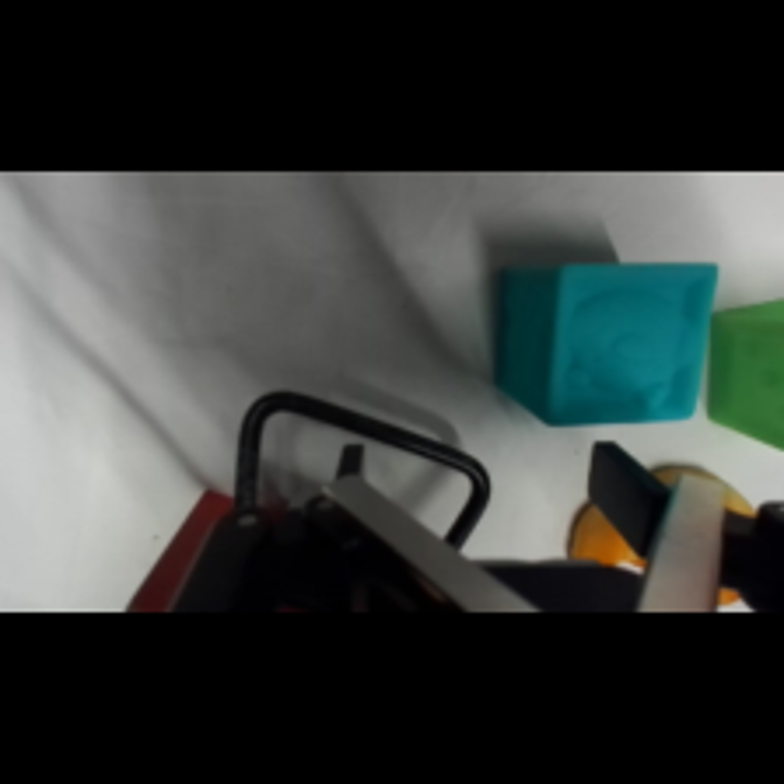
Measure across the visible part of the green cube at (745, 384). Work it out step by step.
True size ~ 5.6 cm
Endpoints: (745, 309), (745, 432)
Size in pixels = 432 - 309 = 123 px
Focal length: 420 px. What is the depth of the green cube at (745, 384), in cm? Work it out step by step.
Depth = focal length * true size / size in pixels = 420 * 5.6 / 123 = 19.1 cm
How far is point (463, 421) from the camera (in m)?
0.20
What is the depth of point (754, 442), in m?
0.22
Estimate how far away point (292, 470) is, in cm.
19.7
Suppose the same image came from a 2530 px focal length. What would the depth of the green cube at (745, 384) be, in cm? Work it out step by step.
Depth = focal length * true size / size in pixels = 2530 * 5.6 / 123 = 115.2 cm
